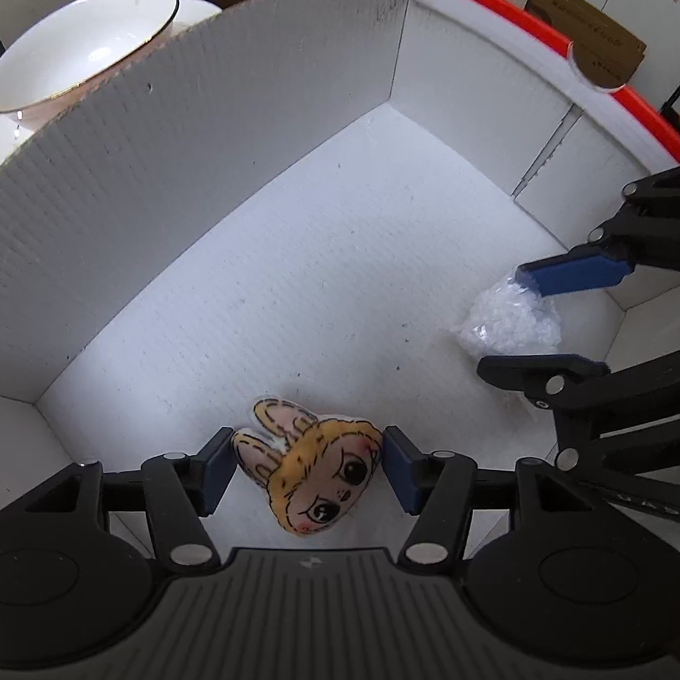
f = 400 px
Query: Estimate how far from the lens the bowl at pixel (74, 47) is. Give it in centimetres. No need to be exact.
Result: 16 centimetres
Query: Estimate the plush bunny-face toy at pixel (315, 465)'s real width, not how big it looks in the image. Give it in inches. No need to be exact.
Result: 2 inches
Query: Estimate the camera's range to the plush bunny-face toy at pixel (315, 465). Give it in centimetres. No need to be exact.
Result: 13 centimetres
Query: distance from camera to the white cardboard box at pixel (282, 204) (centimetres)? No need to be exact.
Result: 20 centimetres
